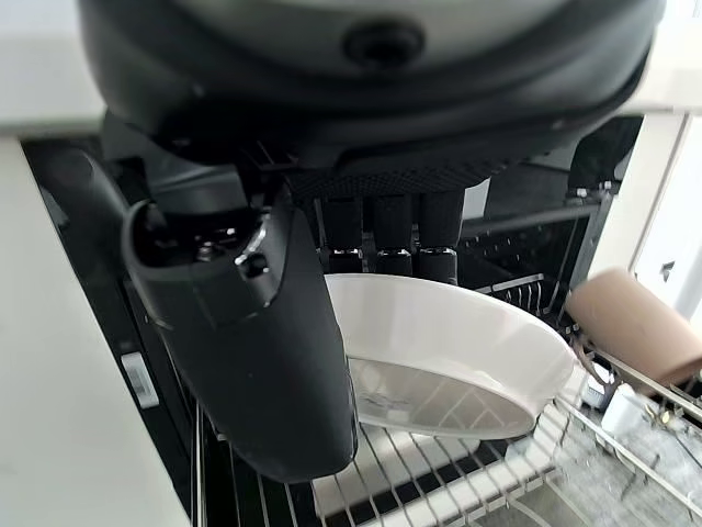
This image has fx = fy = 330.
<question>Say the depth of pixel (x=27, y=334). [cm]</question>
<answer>22.9</answer>
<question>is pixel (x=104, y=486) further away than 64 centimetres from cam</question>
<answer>no</answer>
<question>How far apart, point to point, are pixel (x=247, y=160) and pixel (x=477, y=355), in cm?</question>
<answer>9.2</answer>
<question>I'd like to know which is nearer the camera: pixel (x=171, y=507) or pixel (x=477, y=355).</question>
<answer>pixel (x=477, y=355)</answer>
